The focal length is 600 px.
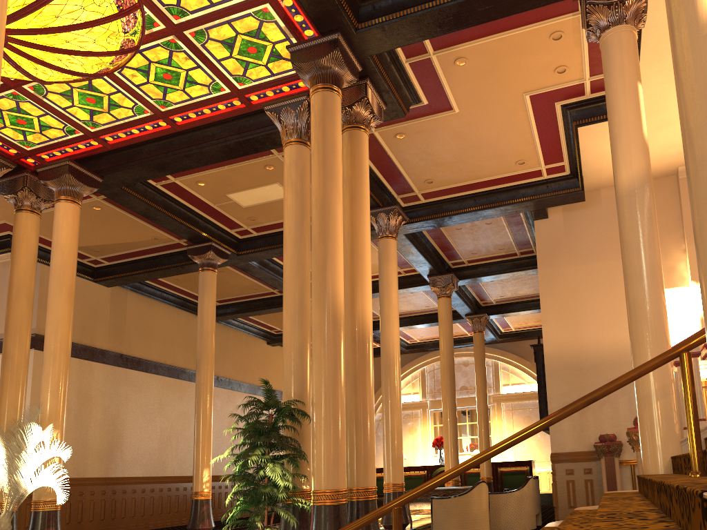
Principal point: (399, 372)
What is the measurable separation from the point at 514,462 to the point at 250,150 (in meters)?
13.5

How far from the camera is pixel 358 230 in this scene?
7284 millimetres

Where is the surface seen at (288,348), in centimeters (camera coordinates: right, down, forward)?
(-138, -29, 733)

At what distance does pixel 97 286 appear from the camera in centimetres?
1432

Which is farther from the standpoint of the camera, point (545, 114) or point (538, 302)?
point (538, 302)

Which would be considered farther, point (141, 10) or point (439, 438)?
point (439, 438)

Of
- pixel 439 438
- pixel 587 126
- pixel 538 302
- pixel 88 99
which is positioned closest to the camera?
pixel 88 99

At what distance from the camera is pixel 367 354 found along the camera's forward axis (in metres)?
7.06

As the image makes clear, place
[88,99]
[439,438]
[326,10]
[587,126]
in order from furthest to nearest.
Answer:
[439,438] → [587,126] → [88,99] → [326,10]

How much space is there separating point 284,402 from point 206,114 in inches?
184

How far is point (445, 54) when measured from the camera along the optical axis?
296 inches

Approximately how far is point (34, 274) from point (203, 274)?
337 cm

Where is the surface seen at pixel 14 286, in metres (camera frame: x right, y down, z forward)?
(-5.87, -1.29, 9.09)

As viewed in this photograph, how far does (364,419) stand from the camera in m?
6.89

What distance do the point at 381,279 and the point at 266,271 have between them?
4.29 m

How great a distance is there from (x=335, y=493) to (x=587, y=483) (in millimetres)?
6284

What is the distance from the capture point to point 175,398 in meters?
16.6

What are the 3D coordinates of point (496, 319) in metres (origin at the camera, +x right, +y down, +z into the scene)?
(3.25, -1.80, 20.46)

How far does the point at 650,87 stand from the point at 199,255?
8.59 meters

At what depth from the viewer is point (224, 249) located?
40.9 ft

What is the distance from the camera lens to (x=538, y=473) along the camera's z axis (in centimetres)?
2180

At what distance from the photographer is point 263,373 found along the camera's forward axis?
68.9ft

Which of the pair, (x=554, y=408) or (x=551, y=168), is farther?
(x=554, y=408)
